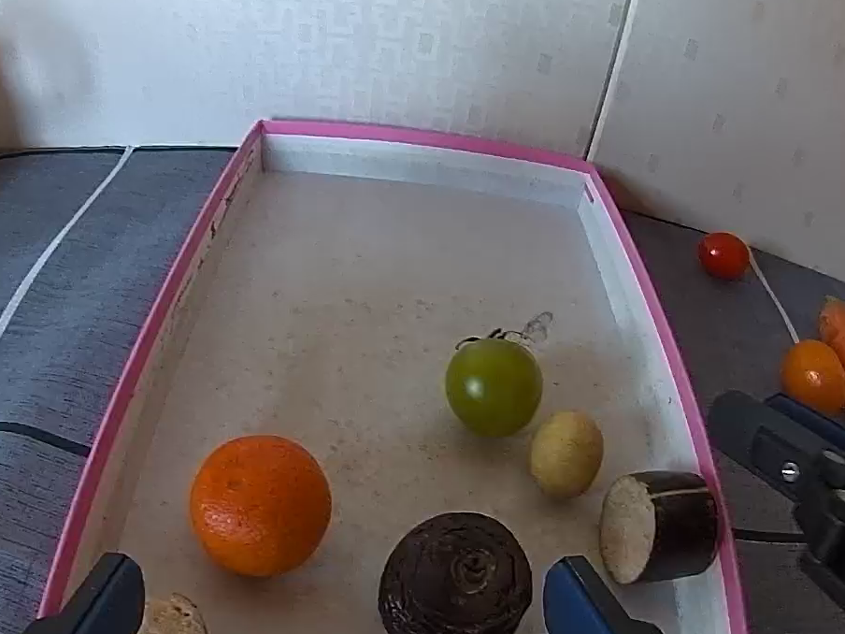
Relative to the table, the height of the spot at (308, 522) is 25mm.
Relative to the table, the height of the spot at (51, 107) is 33mm.
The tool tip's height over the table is 36mm.
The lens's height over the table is 160mm.
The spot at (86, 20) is 90mm above the table.
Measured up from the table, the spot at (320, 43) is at 71mm.
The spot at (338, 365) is 0mm above the table.
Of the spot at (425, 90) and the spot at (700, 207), the spot at (700, 207) is lower.
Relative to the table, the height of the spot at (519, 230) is 0mm.
